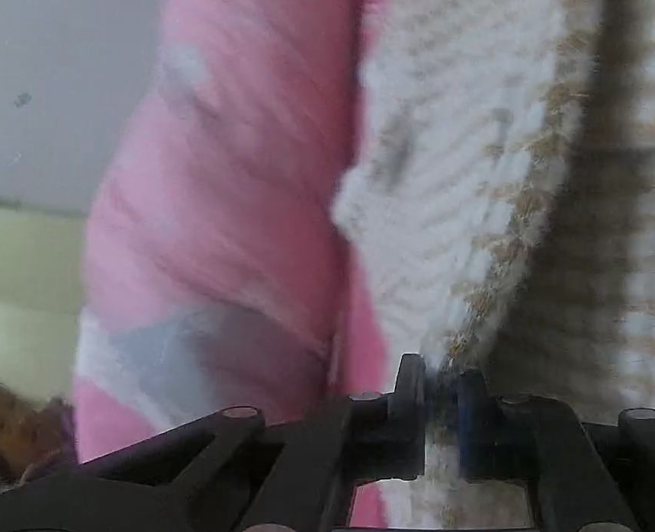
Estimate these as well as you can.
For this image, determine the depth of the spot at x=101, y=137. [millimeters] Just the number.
2284
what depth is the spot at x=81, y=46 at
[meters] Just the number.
2.24
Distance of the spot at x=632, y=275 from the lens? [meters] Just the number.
0.13
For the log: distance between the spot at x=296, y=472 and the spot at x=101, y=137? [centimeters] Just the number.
248
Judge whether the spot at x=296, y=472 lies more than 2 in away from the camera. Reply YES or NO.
YES
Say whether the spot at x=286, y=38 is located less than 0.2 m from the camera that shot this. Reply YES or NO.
NO
